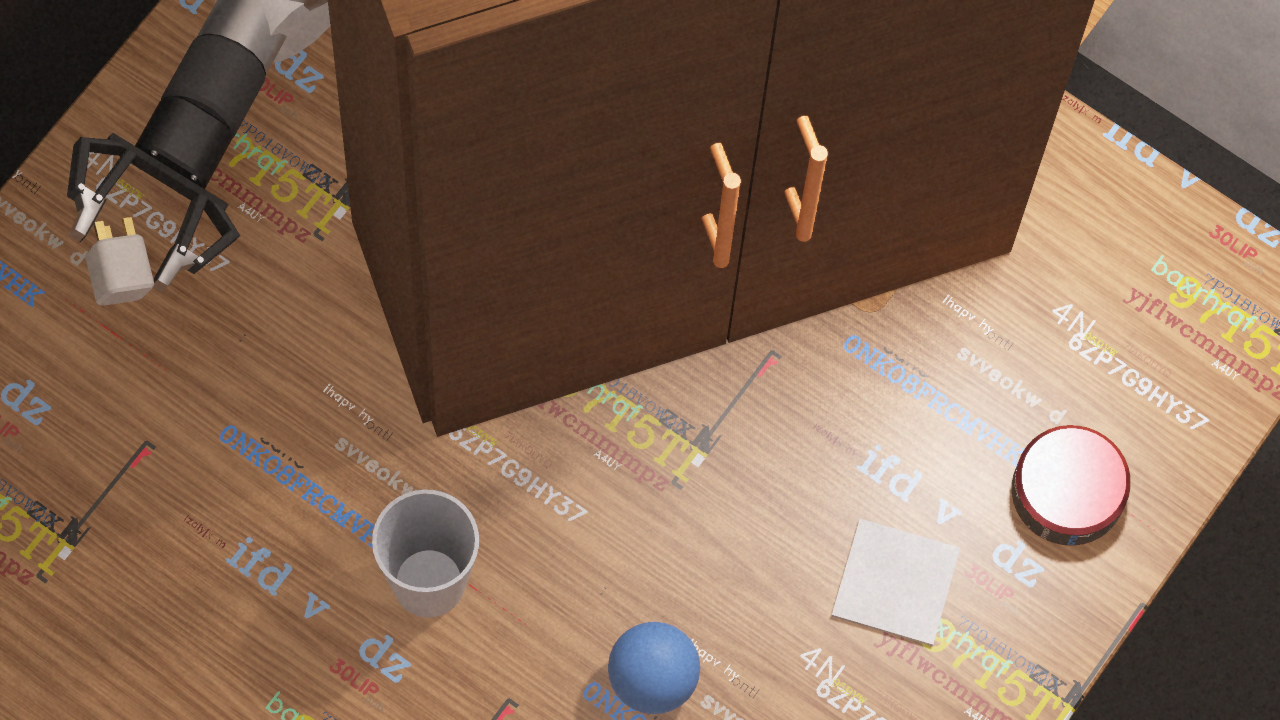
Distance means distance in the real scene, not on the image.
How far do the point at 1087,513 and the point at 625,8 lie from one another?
2.419 ft

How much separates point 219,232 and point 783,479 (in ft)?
1.495

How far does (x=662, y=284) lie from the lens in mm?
2728

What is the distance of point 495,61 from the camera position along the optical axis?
89.17 inches

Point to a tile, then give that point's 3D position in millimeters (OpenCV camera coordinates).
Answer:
(896,582), at (189, 164, 2842)

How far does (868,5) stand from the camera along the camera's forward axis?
2.382 metres

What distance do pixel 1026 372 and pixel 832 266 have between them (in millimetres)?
189

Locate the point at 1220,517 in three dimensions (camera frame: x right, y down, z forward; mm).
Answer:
(537, 146, 3573)

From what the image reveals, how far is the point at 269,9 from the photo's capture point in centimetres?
287.6

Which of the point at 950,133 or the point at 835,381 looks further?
the point at 835,381

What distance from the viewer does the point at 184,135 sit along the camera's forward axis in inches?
111.40

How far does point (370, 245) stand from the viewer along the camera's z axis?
2.832 metres

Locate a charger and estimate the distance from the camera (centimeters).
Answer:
(118,265), 278.1 centimeters

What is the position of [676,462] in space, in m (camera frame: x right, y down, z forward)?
(0.027, 0.076, 2.873)

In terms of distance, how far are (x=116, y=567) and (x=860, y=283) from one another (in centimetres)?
58.8

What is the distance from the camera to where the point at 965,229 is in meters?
2.846

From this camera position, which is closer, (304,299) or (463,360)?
(463,360)

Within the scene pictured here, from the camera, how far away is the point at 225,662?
2812mm

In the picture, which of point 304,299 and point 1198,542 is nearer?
point 304,299
